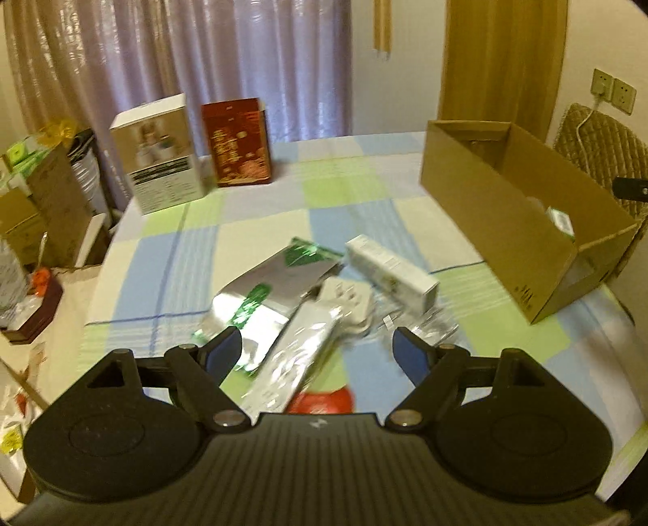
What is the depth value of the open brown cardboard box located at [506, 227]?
325 mm
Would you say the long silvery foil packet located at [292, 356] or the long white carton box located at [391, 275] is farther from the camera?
the long white carton box
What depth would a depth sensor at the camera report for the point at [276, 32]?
1102 mm
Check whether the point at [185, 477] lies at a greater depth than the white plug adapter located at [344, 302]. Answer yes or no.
no
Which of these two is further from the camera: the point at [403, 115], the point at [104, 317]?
the point at [403, 115]
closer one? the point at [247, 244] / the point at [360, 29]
the point at [247, 244]
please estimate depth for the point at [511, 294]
338 mm
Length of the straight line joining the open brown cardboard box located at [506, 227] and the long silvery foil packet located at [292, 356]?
297 mm
